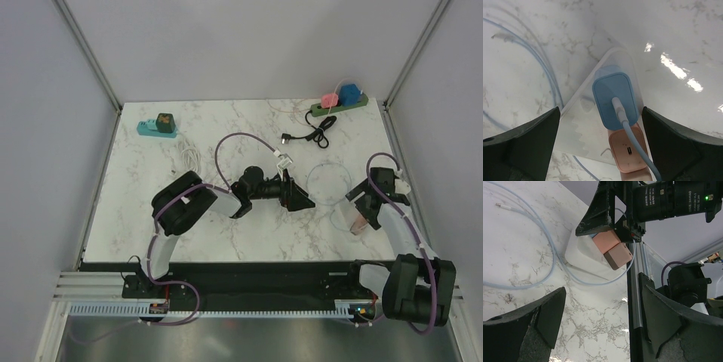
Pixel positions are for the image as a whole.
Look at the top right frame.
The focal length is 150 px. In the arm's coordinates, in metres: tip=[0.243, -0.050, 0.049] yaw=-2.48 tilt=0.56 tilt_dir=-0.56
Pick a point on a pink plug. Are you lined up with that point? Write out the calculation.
Pink plug: pixel (627, 151)
Where the gripper would land: (607, 96)
Gap right in the image ≈ 0.030 m
Gap up in the image ≈ -0.030 m
Image right, in the arm's axes = (cos(yaw), sin(yaw)) = (cos(-2.48), sin(-2.48)) = (-0.789, -0.614)
Image up, in the arm's axes = (-sin(yaw), cos(yaw)) = (0.614, -0.789)
Move = gap right × image right + gap up × image up = 0.030 × (-0.789, -0.614) + (-0.030) × (0.614, -0.789) = (-0.042, 0.005) m
Target = tip + move = (0.243, -0.050) + (-0.042, 0.005) = (0.201, -0.045) m
Distance to move = √((-0.042)² + 0.005²) = 0.042 m
Lined up (within 0.02 m)? 0.042 ≥ 0.02, so no
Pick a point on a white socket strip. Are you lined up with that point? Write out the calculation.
White socket strip: pixel (592, 128)
Where the gripper would land: (607, 96)
Gap right in the image ≈ -0.021 m
Gap up in the image ≈ -0.050 m
Image right, in the arm's axes = (cos(yaw), sin(yaw)) = (cos(-2.48), sin(-2.48)) = (-0.789, -0.614)
Image up, in the arm's axes = (-sin(yaw), cos(yaw)) = (0.614, -0.789)
Move = gap right × image right + gap up × image up = -0.021 × (-0.789, -0.614) + (-0.050) × (0.614, -0.789) = (-0.014, 0.052) m
Target = tip + move = (0.243, -0.050) + (-0.014, 0.052) = (0.229, 0.002) m
Distance to move = √((-0.014)² + 0.052²) = 0.054 m
Lined up (within 0.02 m)? 0.054 ≥ 0.02, so no
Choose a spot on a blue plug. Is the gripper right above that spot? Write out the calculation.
Blue plug: pixel (614, 96)
Where the gripper would land: (607, 96)
Gap right in the image ≈ 0.016 m
Gap up in the image ≈ 0.022 m
Image right, in the arm's axes = (cos(yaw), sin(yaw)) = (cos(-2.48), sin(-2.48)) = (-0.789, -0.614)
Image up, in the arm's axes = (-sin(yaw), cos(yaw)) = (0.614, -0.789)
Move = gap right × image right + gap up × image up = 0.016 × (-0.789, -0.614) + 0.022 × (0.614, -0.789) = (0.001, -0.027) m
Target = tip + move = (0.243, -0.050) + (0.001, -0.027) = (0.244, -0.077) m
Distance to move = √(0.001² + (-0.027)²) = 0.027 m
Lined up (within 0.02 m)? 0.027 ≥ 0.02, so no
